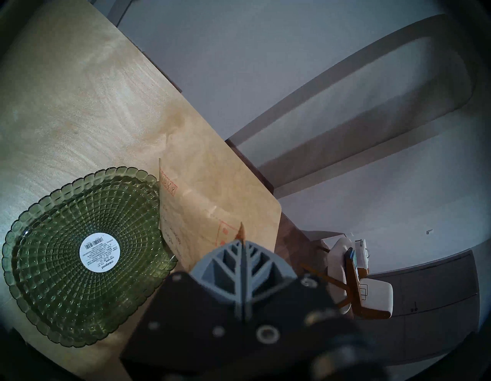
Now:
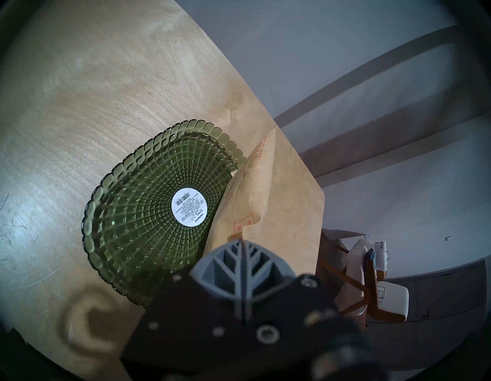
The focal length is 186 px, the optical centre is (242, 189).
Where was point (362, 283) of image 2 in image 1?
[344, 282]
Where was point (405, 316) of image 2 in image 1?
[390, 312]
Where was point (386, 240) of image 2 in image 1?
[365, 238]
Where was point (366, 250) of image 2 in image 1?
[346, 249]
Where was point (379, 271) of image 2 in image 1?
[360, 269]
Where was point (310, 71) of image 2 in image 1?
[278, 78]
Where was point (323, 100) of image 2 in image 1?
[293, 106]
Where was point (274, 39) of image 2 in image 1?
[240, 48]
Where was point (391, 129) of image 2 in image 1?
[362, 131]
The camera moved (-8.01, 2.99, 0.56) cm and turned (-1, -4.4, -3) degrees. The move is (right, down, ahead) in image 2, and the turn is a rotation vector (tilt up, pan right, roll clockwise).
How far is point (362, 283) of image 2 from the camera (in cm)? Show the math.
Match in image 1: (344, 282)
Lens distortion: too large to triangulate
Depth ≈ 156.8 cm
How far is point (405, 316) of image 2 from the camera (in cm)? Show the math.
Match in image 1: (390, 312)
Lens distortion: too large to triangulate
Depth ≈ 125.4 cm
